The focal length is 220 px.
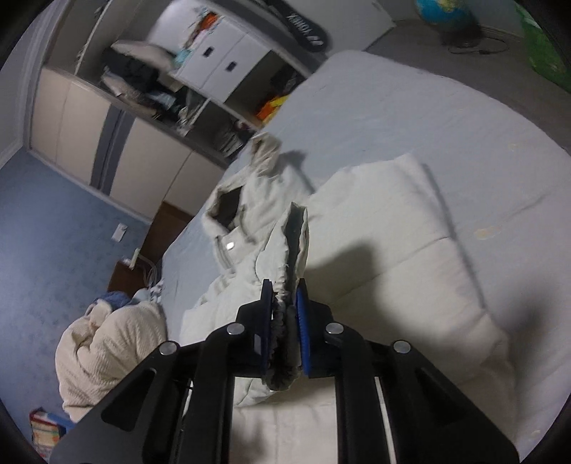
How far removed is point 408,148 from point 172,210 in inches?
49.40

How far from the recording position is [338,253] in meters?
0.208

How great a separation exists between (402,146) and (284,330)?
29.5 centimetres

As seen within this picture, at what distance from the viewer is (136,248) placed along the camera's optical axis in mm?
1634

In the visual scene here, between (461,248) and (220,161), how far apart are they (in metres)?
1.650

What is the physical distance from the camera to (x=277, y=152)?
1.433 feet

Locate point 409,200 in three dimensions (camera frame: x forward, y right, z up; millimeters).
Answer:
(169, 109, 28)

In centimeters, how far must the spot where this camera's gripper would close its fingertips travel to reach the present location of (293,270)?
2.1

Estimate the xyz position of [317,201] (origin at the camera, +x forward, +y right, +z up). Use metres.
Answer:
(0.300, 0.046, 0.043)

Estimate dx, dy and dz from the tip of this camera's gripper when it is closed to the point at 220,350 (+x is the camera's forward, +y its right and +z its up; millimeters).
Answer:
(-66, -23, -3)

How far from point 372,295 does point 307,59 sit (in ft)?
6.098

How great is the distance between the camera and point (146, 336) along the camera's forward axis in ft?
2.367

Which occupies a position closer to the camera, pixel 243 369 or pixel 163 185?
pixel 243 369

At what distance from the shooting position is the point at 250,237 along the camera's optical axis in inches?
14.24

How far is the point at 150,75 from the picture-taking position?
93.0 cm

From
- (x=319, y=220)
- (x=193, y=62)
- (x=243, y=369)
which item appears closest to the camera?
(x=243, y=369)

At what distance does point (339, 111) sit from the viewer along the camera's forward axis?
1.438 feet

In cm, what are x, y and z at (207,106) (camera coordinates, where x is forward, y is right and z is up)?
(129.7, -54.2, 88.3)

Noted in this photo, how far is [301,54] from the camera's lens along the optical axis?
130.9cm

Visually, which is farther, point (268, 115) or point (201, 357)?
point (268, 115)

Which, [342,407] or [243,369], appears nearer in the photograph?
[342,407]

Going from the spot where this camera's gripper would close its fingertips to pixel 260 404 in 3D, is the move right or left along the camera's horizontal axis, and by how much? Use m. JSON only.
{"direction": "left", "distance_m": 0.034}

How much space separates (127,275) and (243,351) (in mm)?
1811

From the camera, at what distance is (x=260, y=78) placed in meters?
1.500

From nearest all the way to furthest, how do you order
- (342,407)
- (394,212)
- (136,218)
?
(342,407) < (394,212) < (136,218)

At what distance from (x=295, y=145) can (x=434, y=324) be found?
1.660 feet

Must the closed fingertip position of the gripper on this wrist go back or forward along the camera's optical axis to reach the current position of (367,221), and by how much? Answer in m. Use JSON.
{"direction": "forward", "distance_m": 0.067}
